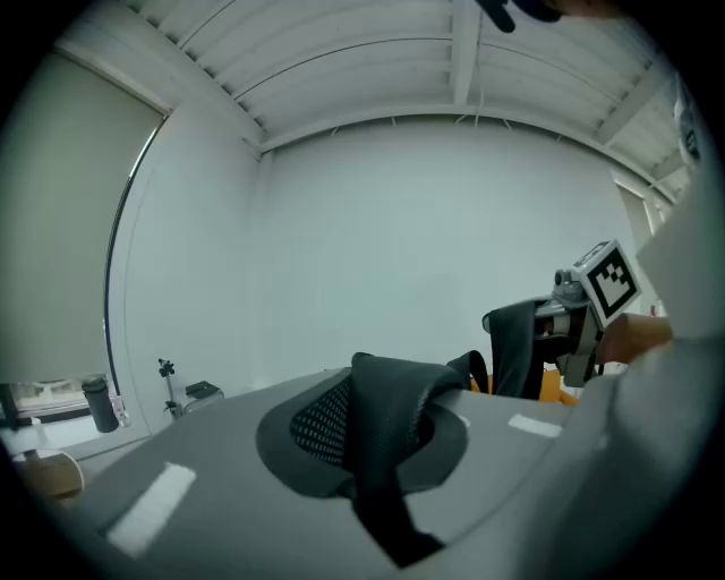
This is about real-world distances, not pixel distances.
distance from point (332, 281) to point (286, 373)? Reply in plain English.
The Euclidean distance from point (332, 281) to point (286, 373) measures 0.882 m.

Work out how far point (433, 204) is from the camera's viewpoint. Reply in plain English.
The scene depth at point (433, 204) is 1.117 m.

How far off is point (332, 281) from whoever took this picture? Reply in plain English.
Point (332, 281) is at a depth of 1.249 m.

